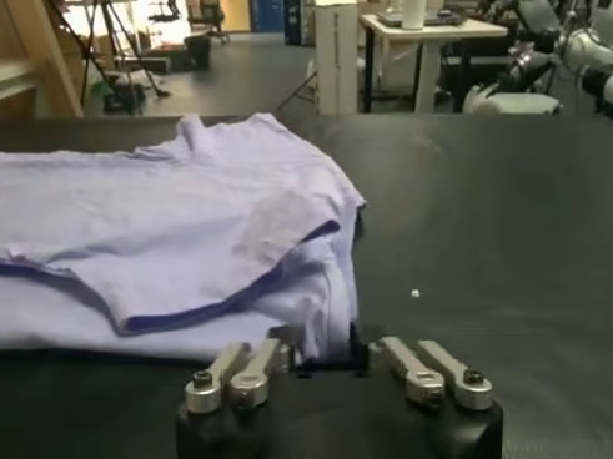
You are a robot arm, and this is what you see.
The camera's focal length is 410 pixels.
Q1. How far from the point at [94, 198] is the point at [114, 114], in centimetres?
A1. 343.9 centimetres.

Q2. how far away is the point at [402, 74] from the camera in this shot
(in centimetres)
A2. 333.6 centimetres.

Q3. i need the depth for the point at [599, 161]
(in centimetres)
A3. 41.9 centimetres.

Q4. Estimate how far from the lens the point at [114, 114] is. (in centimetres)
A4. 337.3 centimetres.

Q5. How far away does the point at [473, 26] sit from the point where this was shot, in centimetres?
A5. 127.0 centimetres.

